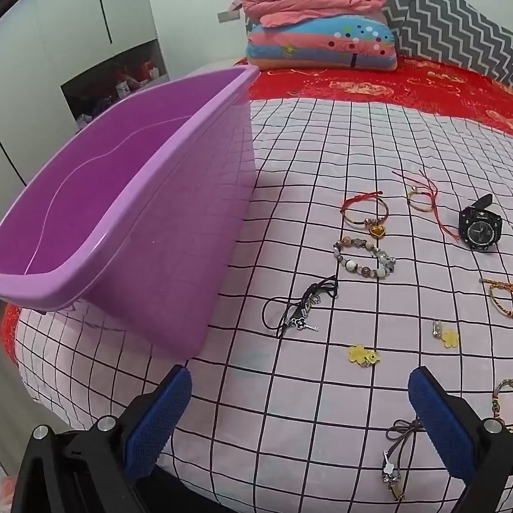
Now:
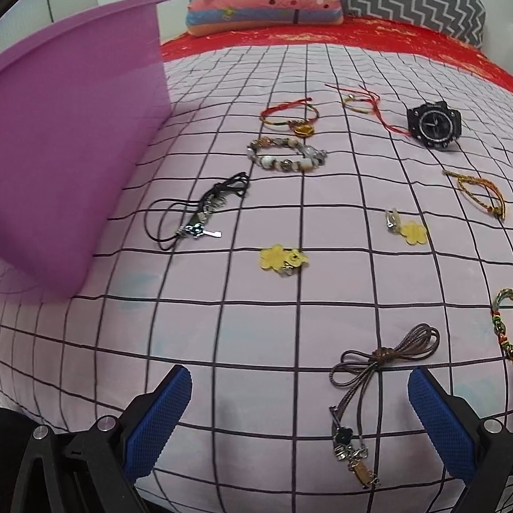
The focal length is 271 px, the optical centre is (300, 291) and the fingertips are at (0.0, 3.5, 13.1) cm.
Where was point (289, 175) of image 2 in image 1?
[367, 281]
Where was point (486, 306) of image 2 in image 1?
[489, 391]
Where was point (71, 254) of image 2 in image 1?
[193, 324]
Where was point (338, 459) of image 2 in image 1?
[384, 481]
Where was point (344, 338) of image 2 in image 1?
[397, 412]
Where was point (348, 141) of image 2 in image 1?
[411, 246]
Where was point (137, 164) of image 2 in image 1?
[236, 241]
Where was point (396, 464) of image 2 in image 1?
[416, 487]
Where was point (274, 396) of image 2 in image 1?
[350, 443]
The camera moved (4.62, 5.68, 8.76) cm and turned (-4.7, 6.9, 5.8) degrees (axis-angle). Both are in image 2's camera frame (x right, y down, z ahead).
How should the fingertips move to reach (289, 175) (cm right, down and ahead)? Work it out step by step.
In image 1: (367, 281)
Lens distortion: too large to triangulate
Depth by eye ≈ 21.5 cm
Right of the camera ≈ -1.0 cm
Down from the camera ≈ -9.8 cm
Offset = (right, down, depth) - fingertips = (-1.0, -9.8, 21.5) - (0.0, 3.5, 13.1) = (-1.0, -13.3, 8.4) cm
Would the fingertips close on that exact spot? no
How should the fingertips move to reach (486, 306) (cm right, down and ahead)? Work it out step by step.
In image 1: (489, 391)
Lens distortion: too large to triangulate
Depth by eye ≈ 16.1 cm
Right of the camera ≈ 13.3 cm
Down from the camera ≈ 1.0 cm
Offset = (right, down, depth) - fingertips = (13.3, 1.0, 16.1) - (0.0, 3.5, 13.1) = (13.3, -2.5, 3.0) cm
Would the fingertips close on that exact spot? no
